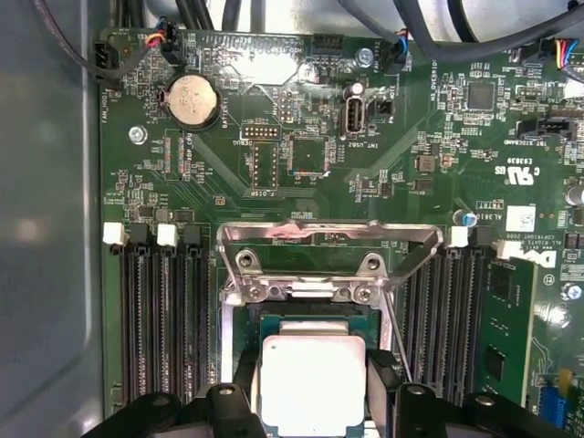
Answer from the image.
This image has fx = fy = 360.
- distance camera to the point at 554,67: 0.158 metres
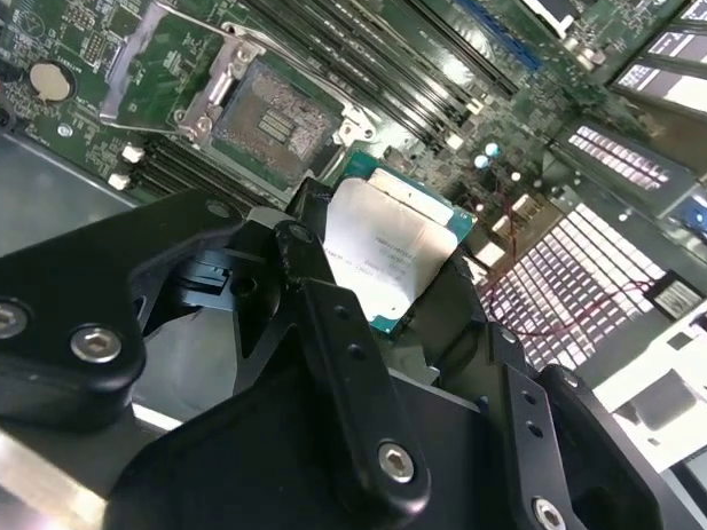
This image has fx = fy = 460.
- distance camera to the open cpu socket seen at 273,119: 0.266 metres
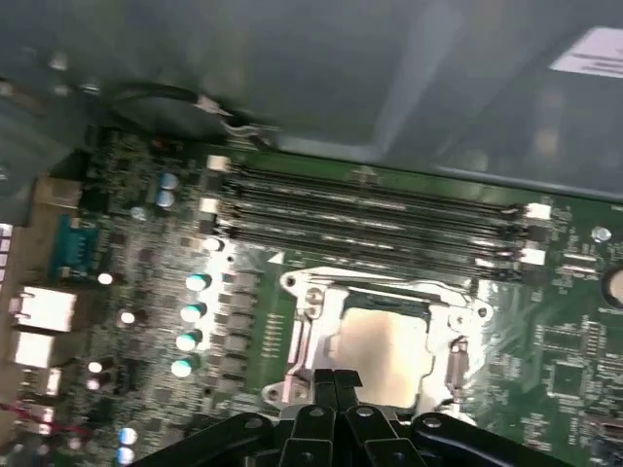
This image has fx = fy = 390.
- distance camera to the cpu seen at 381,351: 0.182 metres
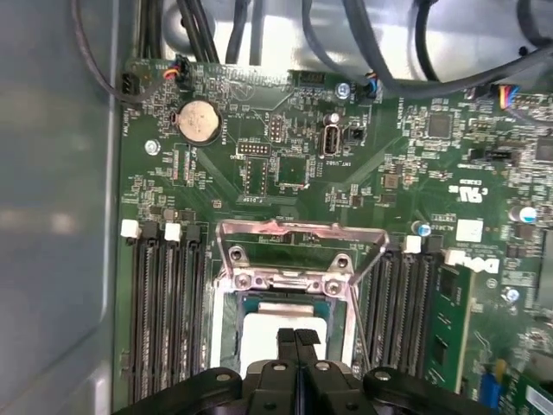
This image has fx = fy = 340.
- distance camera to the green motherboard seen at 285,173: 0.179 metres
